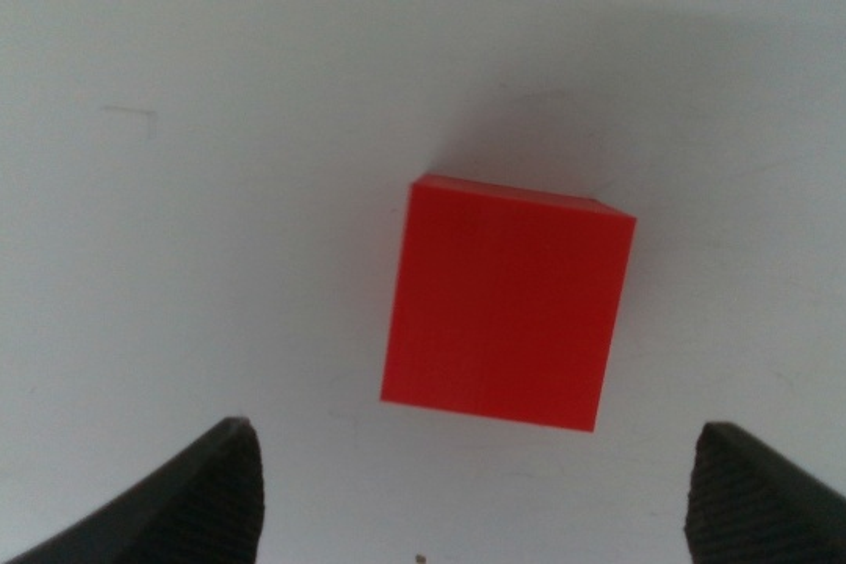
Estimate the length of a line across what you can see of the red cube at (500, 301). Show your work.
Physical size ≈ 4.7 cm
Opposite edges: (397, 286), (612, 319)
Size in the image = sqrt((612 - 397)^2 + (319 - 286)^2) = 218 px
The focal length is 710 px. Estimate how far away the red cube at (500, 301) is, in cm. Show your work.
Distance from the camera = focal length * physical size / size in the image = 710 * 4.7 / 218 = 15.3 cm
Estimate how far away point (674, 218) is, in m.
0.196
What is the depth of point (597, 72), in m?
0.190
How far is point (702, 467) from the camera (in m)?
0.113
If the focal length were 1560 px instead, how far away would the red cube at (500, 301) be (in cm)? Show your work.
Distance from the camera = focal length * physical size / size in the image = 1560 * 4.7 / 218 = 33.6 cm
